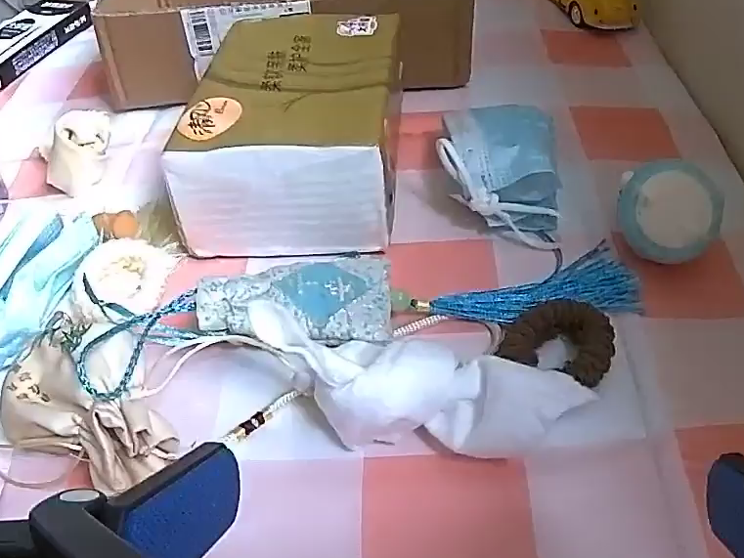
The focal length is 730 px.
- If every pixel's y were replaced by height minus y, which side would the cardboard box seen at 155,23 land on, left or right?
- left
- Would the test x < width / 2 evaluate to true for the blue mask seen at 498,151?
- no
